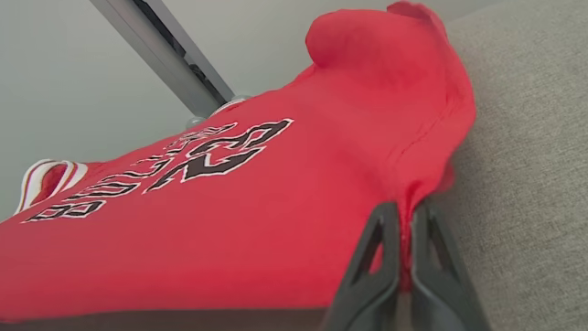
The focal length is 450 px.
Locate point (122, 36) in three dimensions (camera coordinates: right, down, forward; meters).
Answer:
(-0.212, -0.164, 0.637)

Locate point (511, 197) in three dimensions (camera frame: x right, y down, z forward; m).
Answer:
(0.094, 0.014, 0.182)

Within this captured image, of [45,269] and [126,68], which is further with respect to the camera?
[126,68]

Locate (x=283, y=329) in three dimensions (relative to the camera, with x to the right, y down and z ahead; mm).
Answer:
(-4, 69, 194)

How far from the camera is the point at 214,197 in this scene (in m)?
0.238

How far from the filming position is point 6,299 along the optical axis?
24.3 centimetres

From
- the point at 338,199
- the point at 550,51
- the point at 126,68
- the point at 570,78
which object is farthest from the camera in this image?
the point at 126,68

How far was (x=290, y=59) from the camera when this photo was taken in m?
0.648

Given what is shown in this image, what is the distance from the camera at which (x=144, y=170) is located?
0.302m

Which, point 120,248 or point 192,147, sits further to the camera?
point 192,147

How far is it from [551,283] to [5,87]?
2.430ft

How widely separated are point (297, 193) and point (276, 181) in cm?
1.9

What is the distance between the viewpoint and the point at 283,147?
0.816 feet

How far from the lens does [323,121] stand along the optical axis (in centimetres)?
25.0

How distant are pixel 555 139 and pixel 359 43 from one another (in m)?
0.127

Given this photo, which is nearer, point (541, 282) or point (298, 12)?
point (541, 282)

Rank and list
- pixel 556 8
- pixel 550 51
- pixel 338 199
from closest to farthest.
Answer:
1. pixel 338 199
2. pixel 550 51
3. pixel 556 8

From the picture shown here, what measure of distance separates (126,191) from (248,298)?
132mm

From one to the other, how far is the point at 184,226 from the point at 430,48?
14.9cm

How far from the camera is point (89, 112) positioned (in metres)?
0.717

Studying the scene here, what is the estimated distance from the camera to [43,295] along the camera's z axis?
23.4 cm

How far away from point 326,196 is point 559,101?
0.421 feet

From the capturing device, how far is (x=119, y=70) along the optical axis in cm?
67.0
